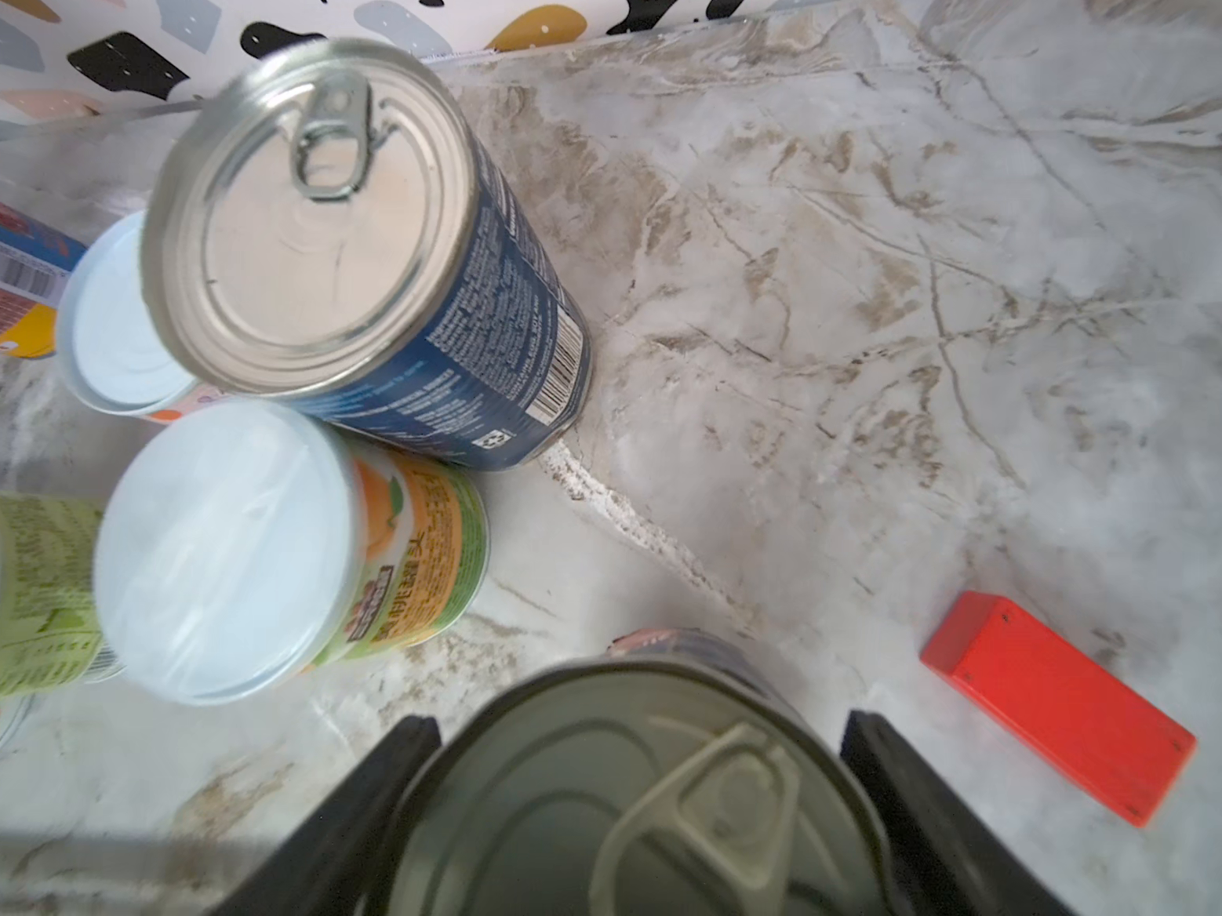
Is the navy can @ (354,286) nearer to the camera than the small red block @ (1060,702), or the other way round? Reply in plain English.
The navy can, I think.

need width of the small red block @ (1060,702)
Reply in plain English.
I'd estimate 1.1 inches.

